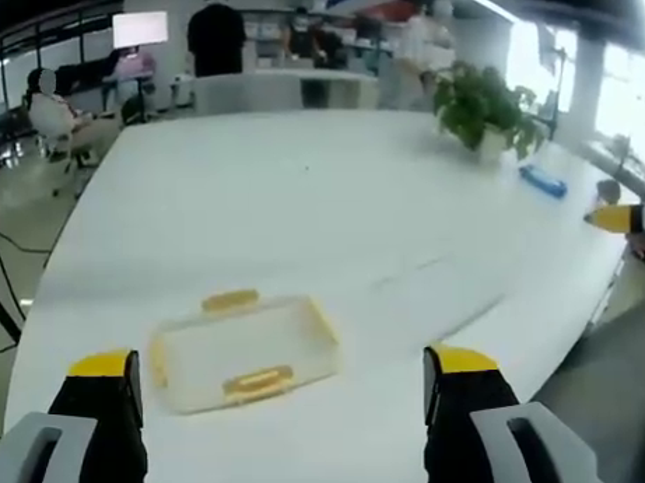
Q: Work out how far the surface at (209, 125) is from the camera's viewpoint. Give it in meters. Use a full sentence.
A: The distance between the camera and the surface at (209, 125) comes out to 1.004 m.
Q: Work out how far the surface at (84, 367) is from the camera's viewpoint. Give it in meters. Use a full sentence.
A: The distance between the camera and the surface at (84, 367) comes out to 0.071 m.
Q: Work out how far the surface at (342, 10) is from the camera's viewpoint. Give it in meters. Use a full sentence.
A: The distance between the camera and the surface at (342, 10) comes out to 3.484 m.
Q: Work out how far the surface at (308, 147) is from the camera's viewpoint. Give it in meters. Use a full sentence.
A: The distance between the camera and the surface at (308, 147) comes out to 0.824 m.
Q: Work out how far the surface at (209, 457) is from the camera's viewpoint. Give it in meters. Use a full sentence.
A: The distance between the camera and the surface at (209, 457) comes out to 0.191 m.
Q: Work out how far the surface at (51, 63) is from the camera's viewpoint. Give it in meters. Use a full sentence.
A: The distance between the camera and the surface at (51, 63) comes out to 2.296 m.
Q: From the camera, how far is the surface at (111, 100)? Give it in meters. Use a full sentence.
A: In this image, the depth of the surface at (111, 100) is roughly 2.760 m.
